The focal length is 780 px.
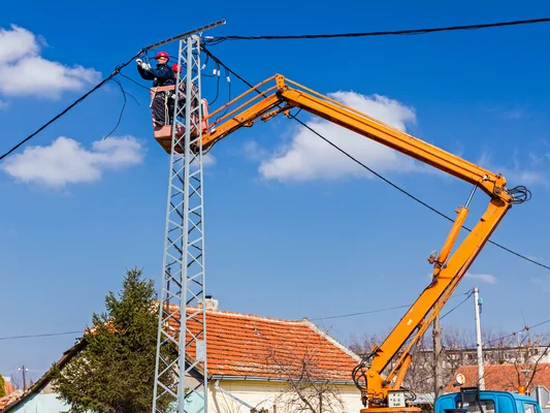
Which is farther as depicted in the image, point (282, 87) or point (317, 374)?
point (317, 374)

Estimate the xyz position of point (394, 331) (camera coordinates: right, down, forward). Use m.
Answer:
(2.30, 2.41, 14.98)

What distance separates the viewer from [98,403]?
63.4ft

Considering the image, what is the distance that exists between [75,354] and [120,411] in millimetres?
3004

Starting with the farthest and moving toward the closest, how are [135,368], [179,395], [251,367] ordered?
[251,367]
[135,368]
[179,395]

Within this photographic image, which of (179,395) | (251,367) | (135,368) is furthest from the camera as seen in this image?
(251,367)

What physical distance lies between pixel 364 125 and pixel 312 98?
1.31 m

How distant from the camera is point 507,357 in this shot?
64499 mm

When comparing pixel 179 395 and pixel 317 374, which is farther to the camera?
pixel 317 374

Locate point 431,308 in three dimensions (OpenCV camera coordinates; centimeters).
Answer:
(305, 198, 1515)

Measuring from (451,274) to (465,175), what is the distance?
2.17 metres

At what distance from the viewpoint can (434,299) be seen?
15084mm

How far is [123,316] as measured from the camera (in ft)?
65.7

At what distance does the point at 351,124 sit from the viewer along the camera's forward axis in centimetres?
1653

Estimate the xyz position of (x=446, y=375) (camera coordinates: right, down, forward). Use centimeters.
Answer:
(958, 944, 4353)

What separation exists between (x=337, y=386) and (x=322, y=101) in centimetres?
1128

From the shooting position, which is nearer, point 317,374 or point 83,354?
point 83,354

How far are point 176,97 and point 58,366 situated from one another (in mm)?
9963

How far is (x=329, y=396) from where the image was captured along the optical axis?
23.6 m

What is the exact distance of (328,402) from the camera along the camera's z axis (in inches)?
841

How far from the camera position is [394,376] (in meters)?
15.1

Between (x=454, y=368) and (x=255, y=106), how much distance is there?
94.3ft

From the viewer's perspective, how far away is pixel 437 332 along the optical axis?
24.6 metres
